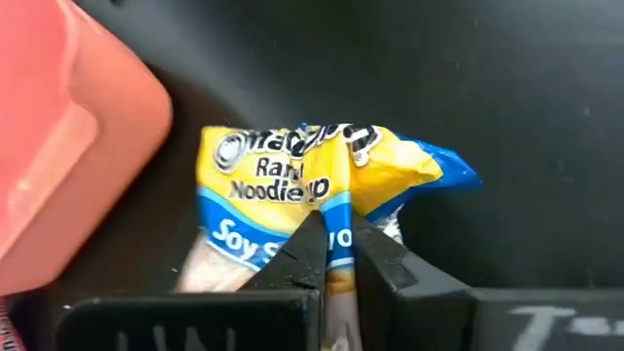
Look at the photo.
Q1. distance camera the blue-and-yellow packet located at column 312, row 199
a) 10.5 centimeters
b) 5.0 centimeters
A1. a) 10.5 centimeters

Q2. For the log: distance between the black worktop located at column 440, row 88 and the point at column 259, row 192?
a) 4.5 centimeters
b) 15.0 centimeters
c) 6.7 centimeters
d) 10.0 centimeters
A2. d) 10.0 centimeters

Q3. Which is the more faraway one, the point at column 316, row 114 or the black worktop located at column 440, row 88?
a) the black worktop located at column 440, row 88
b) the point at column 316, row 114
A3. b) the point at column 316, row 114

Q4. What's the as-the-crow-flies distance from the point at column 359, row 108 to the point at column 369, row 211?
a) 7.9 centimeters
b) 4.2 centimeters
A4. a) 7.9 centimeters

